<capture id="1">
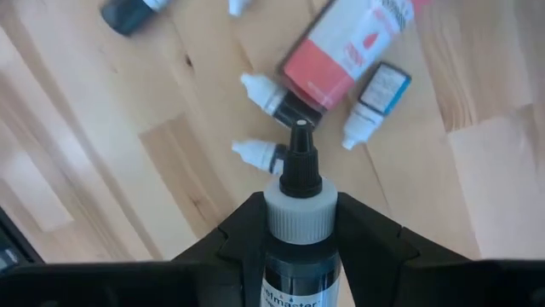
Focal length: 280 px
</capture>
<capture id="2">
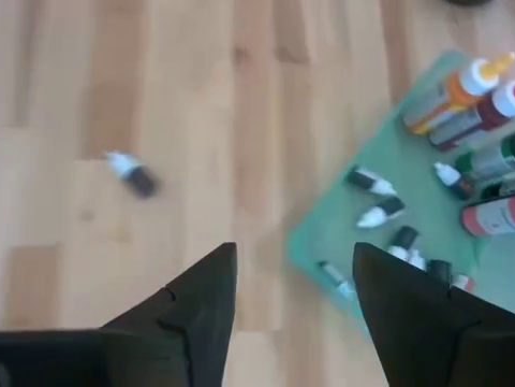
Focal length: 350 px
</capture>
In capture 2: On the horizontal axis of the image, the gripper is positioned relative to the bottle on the left.
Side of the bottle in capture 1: right.
